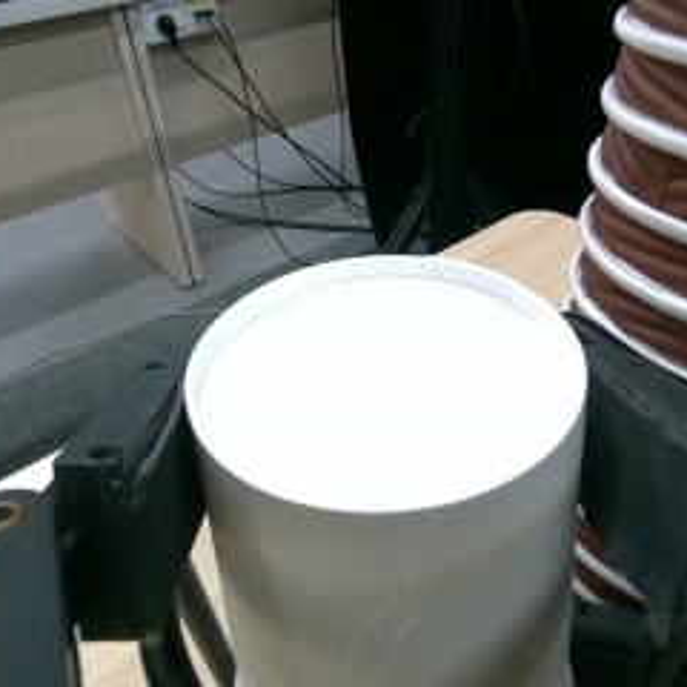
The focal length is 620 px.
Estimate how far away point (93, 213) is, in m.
1.985
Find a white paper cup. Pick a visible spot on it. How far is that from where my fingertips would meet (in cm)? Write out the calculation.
Where the fingertips would meet: at (393, 385), depth: about 11.4 cm
White paper cup: at (385, 379), depth: about 8.8 cm
Ahead = object depth - fingertip depth = 8.8 - 11.4 = -2.6 cm
Right of the fingertips: about -0.3 cm
Down from the fingertips: about -0.3 cm
Total distance = sqrt(ahead^2 + right^2 + down^2) = sqrt((-2.6)^2 + (-0.3)^2 + (-0.3)^2) = 2.6 cm
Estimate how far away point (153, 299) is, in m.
1.581
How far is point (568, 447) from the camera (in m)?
0.079
